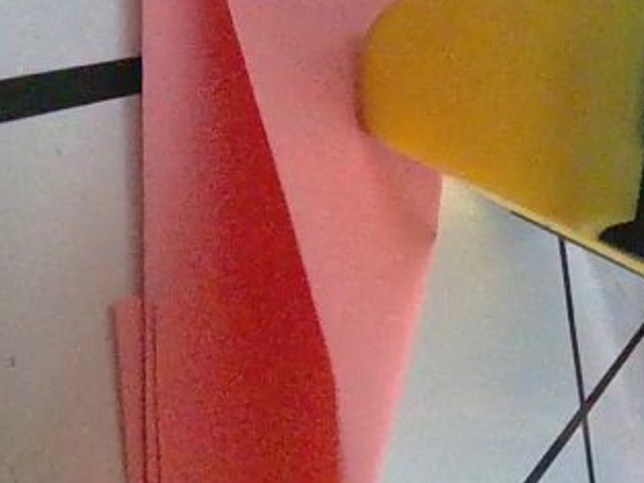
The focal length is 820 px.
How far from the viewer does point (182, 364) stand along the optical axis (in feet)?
0.314

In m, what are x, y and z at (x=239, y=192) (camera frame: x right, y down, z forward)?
(-0.011, -0.006, 0.105)

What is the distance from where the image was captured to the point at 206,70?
0.102 m

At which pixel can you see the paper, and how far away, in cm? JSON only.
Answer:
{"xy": [272, 344], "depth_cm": 10.9}

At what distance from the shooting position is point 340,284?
4.77 inches

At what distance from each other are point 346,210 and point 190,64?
1.35 inches

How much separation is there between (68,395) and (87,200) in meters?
0.021

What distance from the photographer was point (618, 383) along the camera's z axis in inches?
9.05

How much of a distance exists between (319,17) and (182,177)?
3.5 centimetres

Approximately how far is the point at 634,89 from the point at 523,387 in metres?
0.114

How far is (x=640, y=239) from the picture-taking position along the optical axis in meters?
0.075

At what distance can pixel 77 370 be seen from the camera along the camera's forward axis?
0.279 feet

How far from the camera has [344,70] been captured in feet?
0.402

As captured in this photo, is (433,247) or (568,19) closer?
(568,19)

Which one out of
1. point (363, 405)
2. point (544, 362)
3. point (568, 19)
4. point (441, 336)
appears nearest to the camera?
point (568, 19)

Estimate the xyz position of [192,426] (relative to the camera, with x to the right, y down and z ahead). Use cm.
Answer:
(-1.6, 2.2, 9.6)

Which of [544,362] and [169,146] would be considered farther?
[544,362]

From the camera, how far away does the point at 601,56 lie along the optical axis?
76 mm
